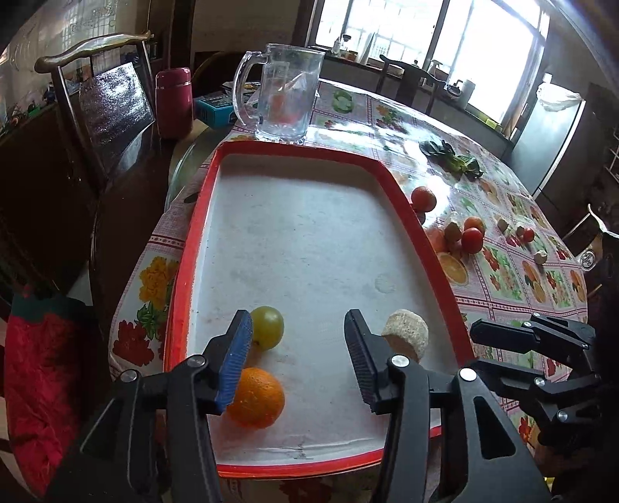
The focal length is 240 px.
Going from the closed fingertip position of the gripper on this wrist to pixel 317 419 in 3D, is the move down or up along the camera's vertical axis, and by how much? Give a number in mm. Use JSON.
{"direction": "down", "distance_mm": 69}

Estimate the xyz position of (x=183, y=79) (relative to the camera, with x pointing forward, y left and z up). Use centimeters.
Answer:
(29.2, 19.7, 29.9)

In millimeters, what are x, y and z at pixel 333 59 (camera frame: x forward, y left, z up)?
(1186, -240, 1303)

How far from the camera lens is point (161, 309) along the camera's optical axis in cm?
15.3

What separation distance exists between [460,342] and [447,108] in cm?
180.5

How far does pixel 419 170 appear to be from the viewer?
36.8 cm

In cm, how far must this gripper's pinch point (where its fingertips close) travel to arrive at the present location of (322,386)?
5.5

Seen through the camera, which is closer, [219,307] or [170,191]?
[219,307]

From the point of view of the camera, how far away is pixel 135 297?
0.505ft

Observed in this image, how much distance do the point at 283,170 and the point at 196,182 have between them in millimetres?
103

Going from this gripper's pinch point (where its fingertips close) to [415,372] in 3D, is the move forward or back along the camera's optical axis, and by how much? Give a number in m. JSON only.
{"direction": "back", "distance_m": 0.064}

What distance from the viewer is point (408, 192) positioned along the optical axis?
0.311m

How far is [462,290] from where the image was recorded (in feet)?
0.699

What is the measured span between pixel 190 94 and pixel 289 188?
0.292 metres

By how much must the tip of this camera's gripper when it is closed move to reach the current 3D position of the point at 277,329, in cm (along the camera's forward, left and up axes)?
(0.9, 1.2, -1.1)

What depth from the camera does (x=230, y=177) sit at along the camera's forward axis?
0.250 metres

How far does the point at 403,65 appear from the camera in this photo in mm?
1041

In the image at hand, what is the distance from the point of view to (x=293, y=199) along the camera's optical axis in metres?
0.246

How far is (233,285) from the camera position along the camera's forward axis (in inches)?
6.82

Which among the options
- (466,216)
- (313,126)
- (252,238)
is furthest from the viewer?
(313,126)

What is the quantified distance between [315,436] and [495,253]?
353 millimetres

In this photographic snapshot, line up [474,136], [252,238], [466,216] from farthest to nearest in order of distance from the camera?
1. [474,136]
2. [466,216]
3. [252,238]

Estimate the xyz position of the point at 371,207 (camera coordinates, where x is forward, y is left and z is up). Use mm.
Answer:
(263, -86, 53)

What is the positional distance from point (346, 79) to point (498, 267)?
5.124 feet

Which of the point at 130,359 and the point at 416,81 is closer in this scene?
the point at 130,359

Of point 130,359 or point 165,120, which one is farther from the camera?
point 165,120

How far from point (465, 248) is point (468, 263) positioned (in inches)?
0.78
